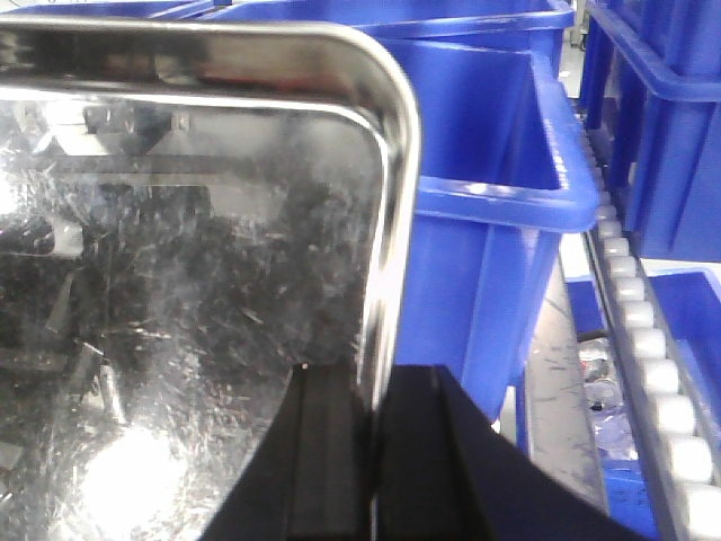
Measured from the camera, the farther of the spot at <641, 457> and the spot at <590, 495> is the spot at <641, 457>.
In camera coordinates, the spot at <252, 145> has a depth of 6.2 in.
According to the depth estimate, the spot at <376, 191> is 5.9 in from the camera.
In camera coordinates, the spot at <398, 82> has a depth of 5.7 in.
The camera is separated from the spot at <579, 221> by 10.2 in.
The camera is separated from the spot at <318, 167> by 5.9 in.
